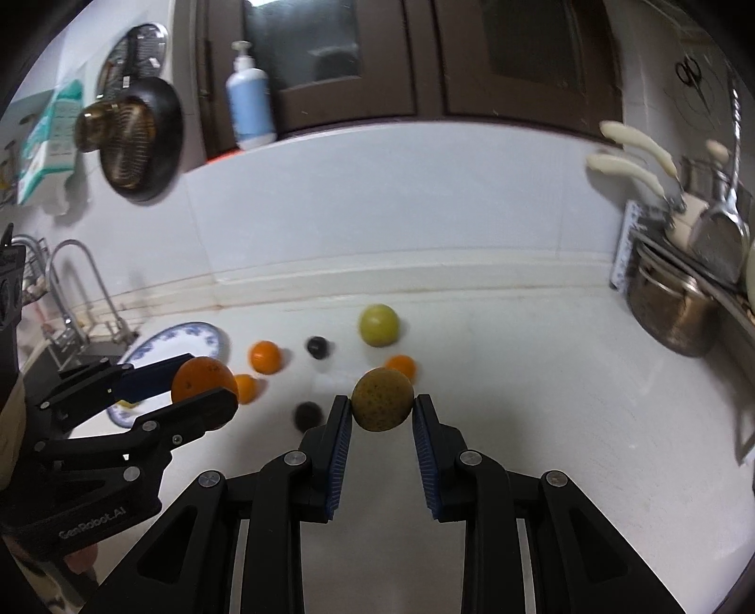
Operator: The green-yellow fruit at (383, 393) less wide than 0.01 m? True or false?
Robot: false
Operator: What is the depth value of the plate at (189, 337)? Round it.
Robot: Its depth is about 0.39 m.
